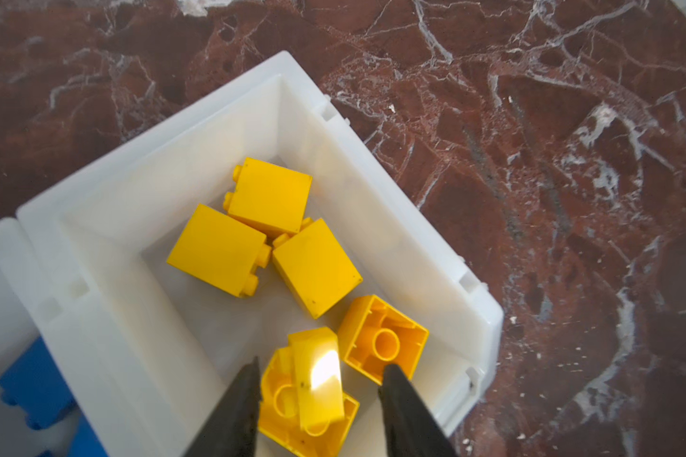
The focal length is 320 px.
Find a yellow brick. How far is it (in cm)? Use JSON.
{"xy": [267, 202], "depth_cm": 17.2}
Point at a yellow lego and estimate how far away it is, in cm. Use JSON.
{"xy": [219, 251], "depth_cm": 16.1}
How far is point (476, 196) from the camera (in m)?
0.23
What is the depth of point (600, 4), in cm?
31.1
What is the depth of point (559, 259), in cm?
22.7
